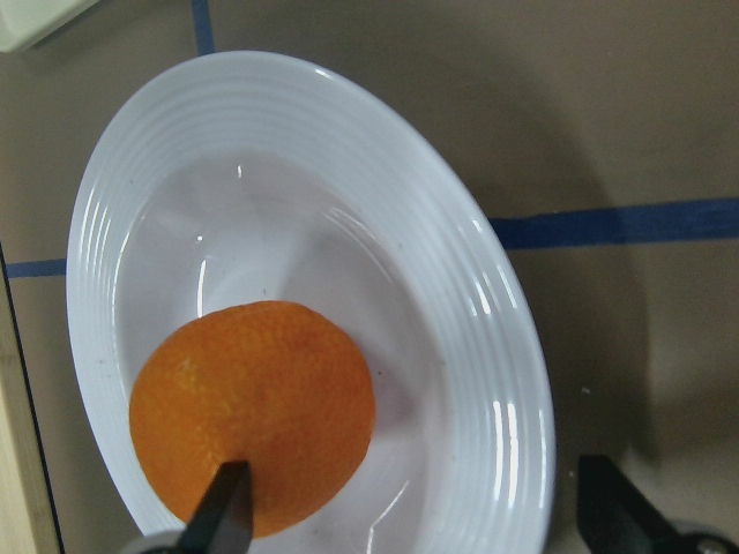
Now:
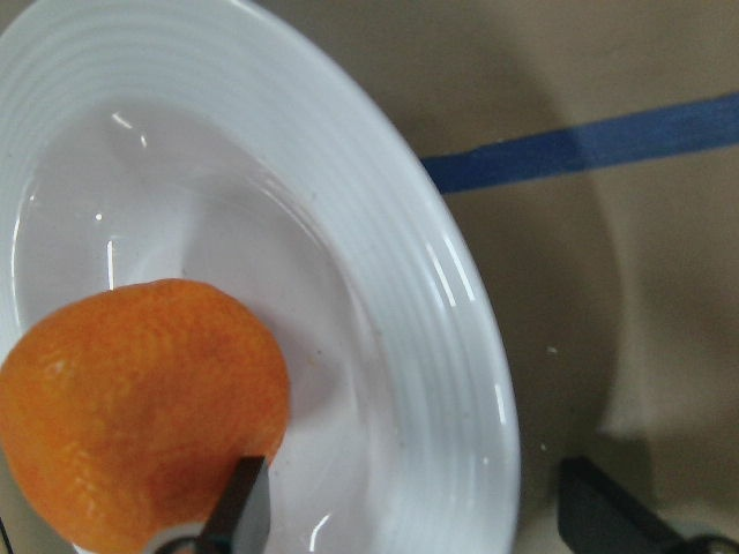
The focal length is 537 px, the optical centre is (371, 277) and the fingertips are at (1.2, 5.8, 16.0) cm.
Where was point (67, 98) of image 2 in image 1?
[190, 142]
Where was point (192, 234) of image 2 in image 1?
[276, 262]
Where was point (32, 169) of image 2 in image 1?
[148, 195]
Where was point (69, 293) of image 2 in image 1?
[162, 301]
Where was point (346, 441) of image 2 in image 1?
[405, 452]
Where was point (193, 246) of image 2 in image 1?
[276, 271]
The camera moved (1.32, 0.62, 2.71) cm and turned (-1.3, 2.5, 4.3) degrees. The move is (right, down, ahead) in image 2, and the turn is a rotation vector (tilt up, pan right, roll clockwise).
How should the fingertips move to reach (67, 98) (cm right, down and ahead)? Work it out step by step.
In image 1: (190, 142)
Lens distortion: small
Without the rotation = (190, 142) rotated by (1.3, -2.5, -4.3) degrees = (152, 142)
Parallax in x = 152 - 67 = 85 px
Pixels from centre = 152 - 371 = -219 px
Depth = (focal length × move right - pixels from centre × move ahead) / parallax = (537 × 1.32 - (-219) × 2.71) / 85 = (708.84 - (-593.49)) / 85 = 1302.33 / 85 = 15.3 cm
Right of the camera = (x - centre x) × depth / focal length = (67 - 371) × 15.3 / 537 = -8.7 cm
Down from the camera = (y - centre y) × depth / focal length = (98 - 277) × 15.3 / 537 = -5.1 cm
Offset = (right, down, depth) - fingertips = (-8.7, -5.1, 15.3) - (1.2, 5.8, 16.0) = (-9.9, -10.9, -0.7) cm
Would closing now pinch that exact spot? no
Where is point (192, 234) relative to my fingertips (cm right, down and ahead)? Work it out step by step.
In image 1: (276, 262)
Lens distortion: small
Without the rotation = (276, 262) rotated by (1.3, -2.5, -4.3) degrees = (250, 258)
Parallax in x = 250 - 192 = 58 px
Pixels from centre = 250 - 371 = -121 px
Depth = (focal length × move right - pixels from centre × move ahead) / parallax = (537 × 1.32 - (-121) × 2.71) / 58 = (708.84 - (-327.91)) / 58 = 1036.75 / 58 = 17.9 cm
Right of the camera = (x - centre x) × depth / focal length = (192 - 371) × 17.9 / 537 = -6.0 cm
Down from the camera = (y - centre y) × depth / focal length = (234 - 277) × 17.9 / 537 = -1.4 cm
Offset = (right, down, depth) - fingertips = (-6.0, -1.4, 17.9) - (1.2, 5.8, 16.0) = (-7.2, -7.2, 1.9) cm
Would closing now pinch that exact spot? no
